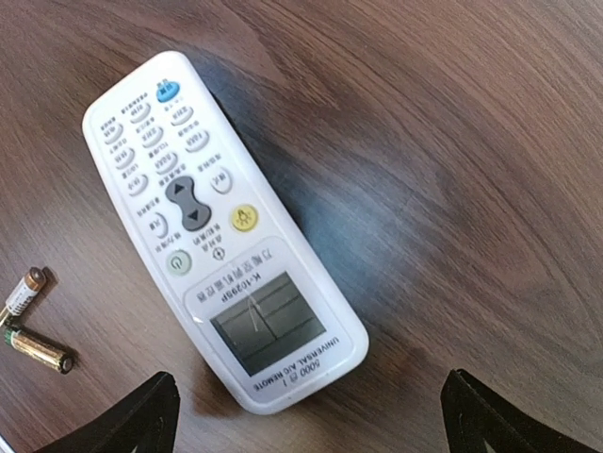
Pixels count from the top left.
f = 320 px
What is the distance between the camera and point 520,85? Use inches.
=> 4.9 inches
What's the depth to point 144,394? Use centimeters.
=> 7.5 centimeters
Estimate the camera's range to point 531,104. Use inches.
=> 4.9 inches
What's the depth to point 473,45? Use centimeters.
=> 12.5 centimeters
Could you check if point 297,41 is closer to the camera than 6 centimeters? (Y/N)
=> N
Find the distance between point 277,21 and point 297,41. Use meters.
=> 0.015 meters
